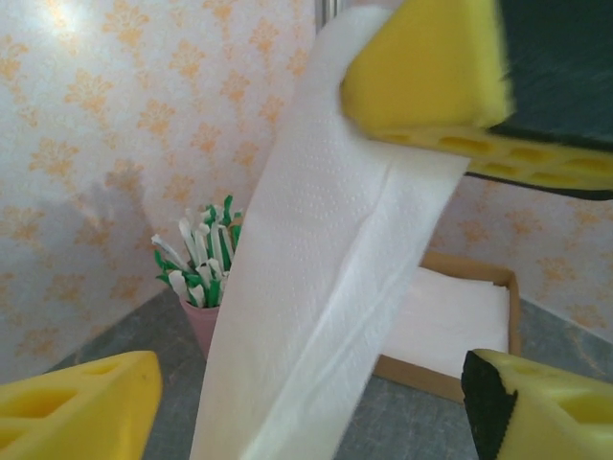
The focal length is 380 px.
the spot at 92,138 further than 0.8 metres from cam no
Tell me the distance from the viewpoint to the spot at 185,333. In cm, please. Close to 60.1 centimetres.
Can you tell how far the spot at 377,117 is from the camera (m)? Maybe 0.084 metres.
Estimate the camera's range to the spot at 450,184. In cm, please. It's roughly 8.7 centimetres from the lens.
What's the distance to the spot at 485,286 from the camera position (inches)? Roughly 24.0 inches.
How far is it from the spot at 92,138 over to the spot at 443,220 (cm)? Approximately 61.0 centimetres.
